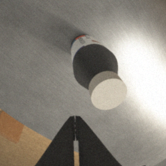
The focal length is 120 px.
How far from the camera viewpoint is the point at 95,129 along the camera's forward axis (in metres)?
0.366

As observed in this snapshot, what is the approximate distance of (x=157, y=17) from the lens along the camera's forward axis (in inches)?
8.17

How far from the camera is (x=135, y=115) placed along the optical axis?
0.358 metres

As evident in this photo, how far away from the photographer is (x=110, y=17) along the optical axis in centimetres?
20.3

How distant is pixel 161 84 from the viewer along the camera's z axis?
30.7cm

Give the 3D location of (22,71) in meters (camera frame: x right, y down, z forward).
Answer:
(-0.135, -0.025, 0.237)

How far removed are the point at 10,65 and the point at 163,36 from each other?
14.75 inches

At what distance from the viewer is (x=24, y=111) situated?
298 millimetres

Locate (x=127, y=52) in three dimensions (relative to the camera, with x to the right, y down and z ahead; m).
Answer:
(0.102, -0.067, 0.245)

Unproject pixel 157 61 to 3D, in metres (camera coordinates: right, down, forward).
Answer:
(0.199, -0.054, 0.265)

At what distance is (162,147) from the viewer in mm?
610

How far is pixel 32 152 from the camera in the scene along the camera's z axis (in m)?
1.826

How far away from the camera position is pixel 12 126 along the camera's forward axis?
121.0 centimetres
